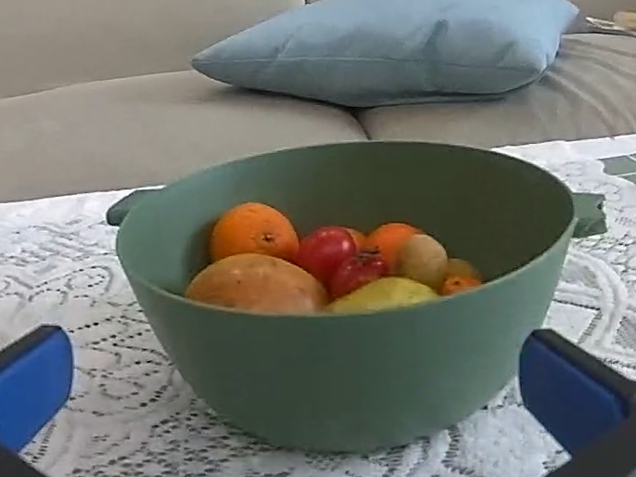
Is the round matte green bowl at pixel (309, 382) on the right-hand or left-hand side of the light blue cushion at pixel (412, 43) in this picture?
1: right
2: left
2
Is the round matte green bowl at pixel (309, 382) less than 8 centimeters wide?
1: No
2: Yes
1
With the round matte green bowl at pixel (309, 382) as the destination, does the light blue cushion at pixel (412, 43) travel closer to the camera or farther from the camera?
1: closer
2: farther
1
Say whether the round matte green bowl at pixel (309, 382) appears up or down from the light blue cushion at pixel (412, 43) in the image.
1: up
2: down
2
